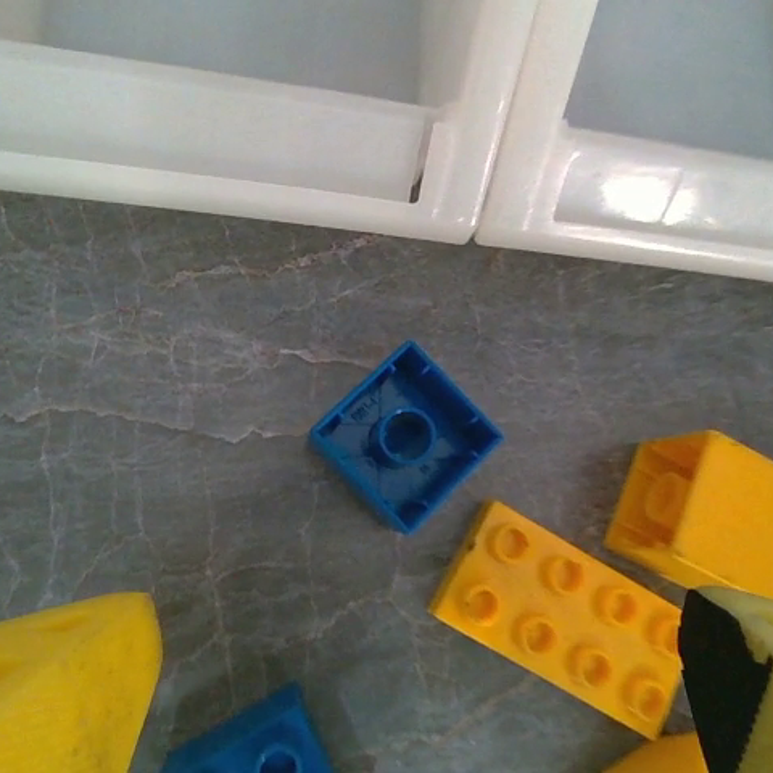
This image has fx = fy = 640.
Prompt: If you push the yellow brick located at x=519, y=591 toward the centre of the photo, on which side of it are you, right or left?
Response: Right.

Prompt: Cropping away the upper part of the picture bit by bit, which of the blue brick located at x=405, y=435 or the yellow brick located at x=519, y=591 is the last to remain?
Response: The yellow brick.

